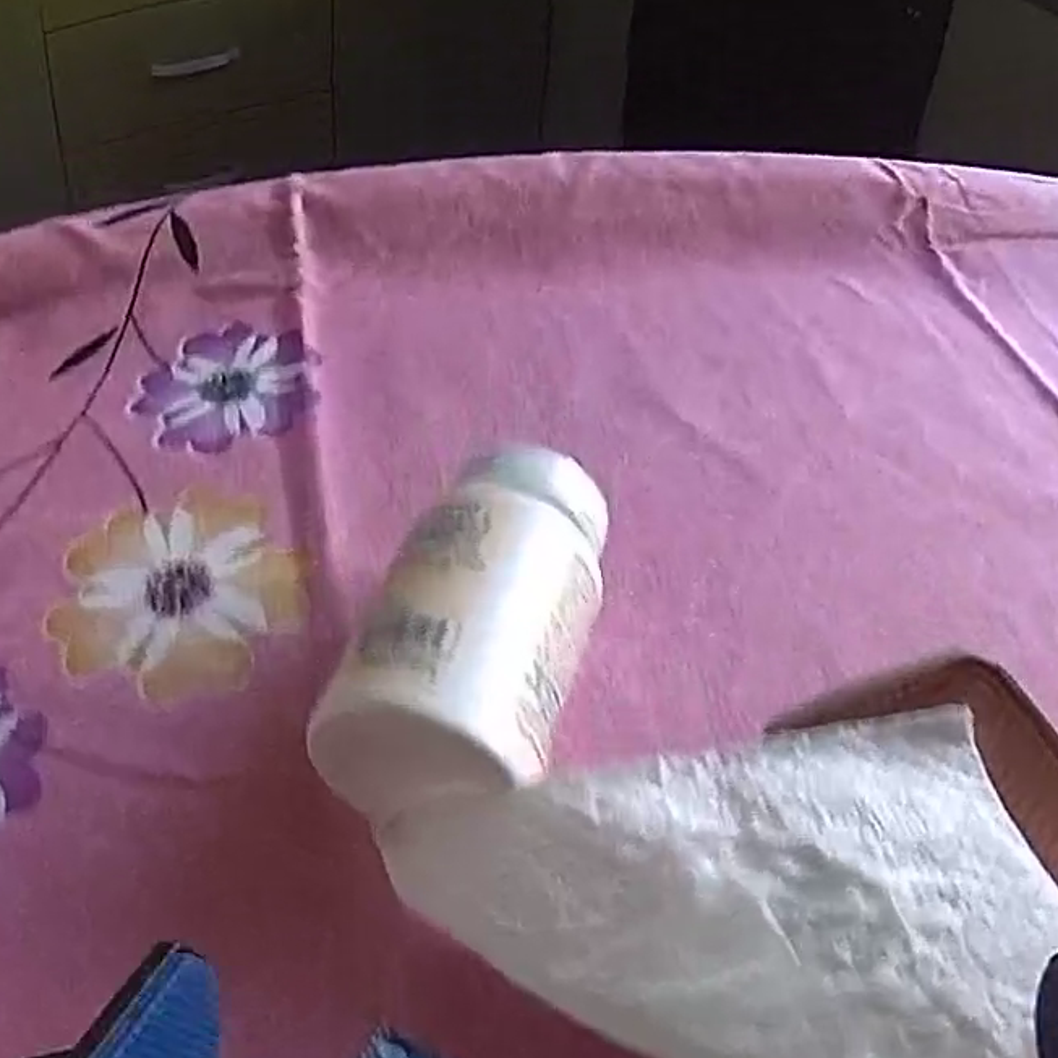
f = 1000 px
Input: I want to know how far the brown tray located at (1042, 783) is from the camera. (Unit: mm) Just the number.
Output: 206
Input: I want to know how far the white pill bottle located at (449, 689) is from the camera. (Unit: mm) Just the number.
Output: 177
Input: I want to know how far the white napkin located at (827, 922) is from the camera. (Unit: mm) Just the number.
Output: 174
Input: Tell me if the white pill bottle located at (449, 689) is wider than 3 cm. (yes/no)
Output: Yes.
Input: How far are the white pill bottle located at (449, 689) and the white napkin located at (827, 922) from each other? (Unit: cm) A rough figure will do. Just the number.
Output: 8
